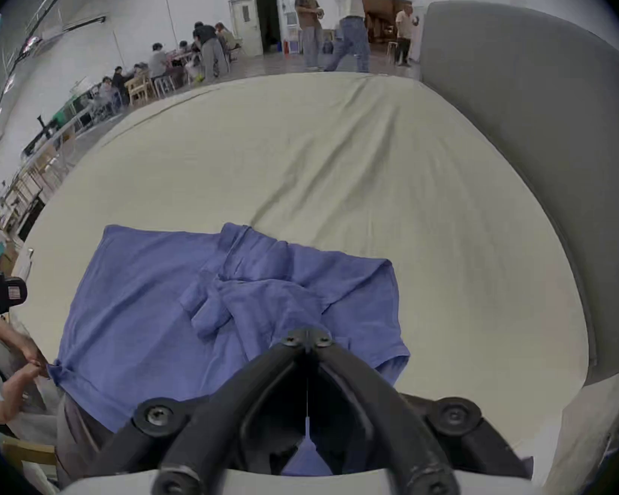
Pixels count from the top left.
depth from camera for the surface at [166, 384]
Roughly 19.4 centimetres
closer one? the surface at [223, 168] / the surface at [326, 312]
The surface at [326, 312]
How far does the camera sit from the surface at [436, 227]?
Roughly 30.7 centimetres
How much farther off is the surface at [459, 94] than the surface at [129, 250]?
Roughly 23.8 centimetres
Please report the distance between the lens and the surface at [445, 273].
Roughly 26.5 centimetres
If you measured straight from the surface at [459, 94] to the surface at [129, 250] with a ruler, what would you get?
Roughly 113.2 centimetres
